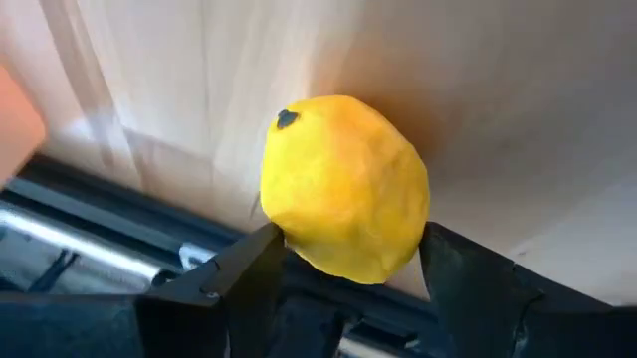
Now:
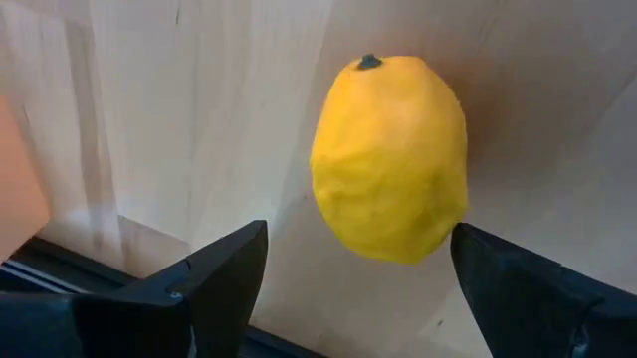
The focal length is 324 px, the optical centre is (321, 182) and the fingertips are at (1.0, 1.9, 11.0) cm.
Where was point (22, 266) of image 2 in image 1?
[27, 184]
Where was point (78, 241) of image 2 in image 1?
[85, 160]
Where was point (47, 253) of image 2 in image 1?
[51, 169]
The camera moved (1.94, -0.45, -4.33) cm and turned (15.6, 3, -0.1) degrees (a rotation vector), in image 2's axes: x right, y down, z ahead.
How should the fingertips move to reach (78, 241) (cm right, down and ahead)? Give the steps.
Match in image 1: (85, 160)
Lens distortion: small
Without the rotation = (85, 160) rotated by (-15.6, -3, 0.1) degrees = (53, 250)
Disparity in x = 53 - 78 = -25 px
Pixels from centre = 53 - 321 = -268 px
Depth = (focal length * move right - pixels from centre * move ahead) / disparity = (324 * 1.94 - (-268) * (-4.33)) / (-25) = (628.56 - 1160.44) / (-25) = -531.88 / (-25) = 21.3 cm
Right of the camera ~ -16.3 cm
Down from the camera ~ 3.9 cm
From the fingertips = (right, down, depth) - fingertips = (-16.3, 3.9, 21.3) - (1.0, 1.9, 11.0) = (-17.3, 2.0, 10.3) cm
Between the fingers? no
